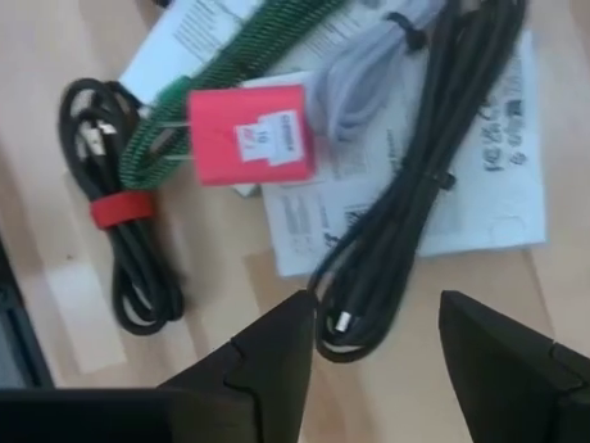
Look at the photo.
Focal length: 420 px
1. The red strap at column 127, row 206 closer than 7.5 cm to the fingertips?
no
